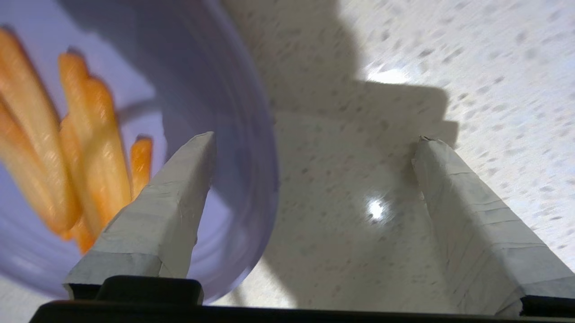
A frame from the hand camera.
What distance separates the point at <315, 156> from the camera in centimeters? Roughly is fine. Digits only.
13
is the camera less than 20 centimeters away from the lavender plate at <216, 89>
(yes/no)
Yes.
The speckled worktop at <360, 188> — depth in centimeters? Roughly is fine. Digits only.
14
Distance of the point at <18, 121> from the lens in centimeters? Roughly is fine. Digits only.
14
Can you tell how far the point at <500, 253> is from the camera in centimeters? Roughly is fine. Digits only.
7
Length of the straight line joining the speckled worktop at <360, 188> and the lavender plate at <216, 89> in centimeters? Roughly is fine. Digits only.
8
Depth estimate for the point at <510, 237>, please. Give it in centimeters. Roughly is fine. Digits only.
8
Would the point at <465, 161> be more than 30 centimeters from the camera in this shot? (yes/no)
No.
